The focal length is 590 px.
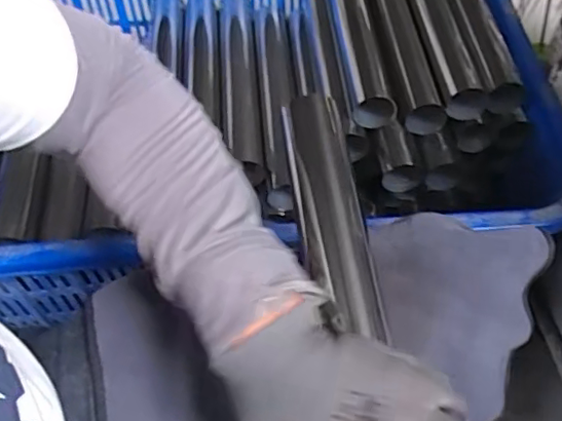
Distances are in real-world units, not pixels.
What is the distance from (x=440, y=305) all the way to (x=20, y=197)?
0.58 metres

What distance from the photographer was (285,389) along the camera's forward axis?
0.32 m

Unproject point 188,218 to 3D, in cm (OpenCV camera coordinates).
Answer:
(-5.6, 0.5, 38.3)

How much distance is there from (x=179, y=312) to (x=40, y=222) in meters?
0.39

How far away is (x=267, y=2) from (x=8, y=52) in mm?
704

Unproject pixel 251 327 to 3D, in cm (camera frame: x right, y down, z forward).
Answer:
(-1.6, 6.6, 34.4)

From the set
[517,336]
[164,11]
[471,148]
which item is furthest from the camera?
[164,11]

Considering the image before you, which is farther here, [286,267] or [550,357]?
[550,357]

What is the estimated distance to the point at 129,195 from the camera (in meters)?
0.39

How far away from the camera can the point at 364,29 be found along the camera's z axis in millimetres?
816

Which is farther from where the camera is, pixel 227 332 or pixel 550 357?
pixel 550 357

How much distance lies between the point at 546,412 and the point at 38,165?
0.78 m

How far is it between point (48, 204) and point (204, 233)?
0.49 meters

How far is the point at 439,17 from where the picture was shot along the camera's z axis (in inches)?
34.00

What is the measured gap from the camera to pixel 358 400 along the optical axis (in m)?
0.32

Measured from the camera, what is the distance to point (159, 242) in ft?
1.26

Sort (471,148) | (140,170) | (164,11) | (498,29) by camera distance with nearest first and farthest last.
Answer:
(140,170) < (471,148) < (498,29) < (164,11)

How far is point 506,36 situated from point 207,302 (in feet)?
2.24

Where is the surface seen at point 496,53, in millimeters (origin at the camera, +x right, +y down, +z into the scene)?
(312, -228, 828)

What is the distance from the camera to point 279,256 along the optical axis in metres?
0.38

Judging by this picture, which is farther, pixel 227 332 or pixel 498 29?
pixel 498 29

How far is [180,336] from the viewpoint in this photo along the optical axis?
18.80 inches

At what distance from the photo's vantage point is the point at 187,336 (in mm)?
476
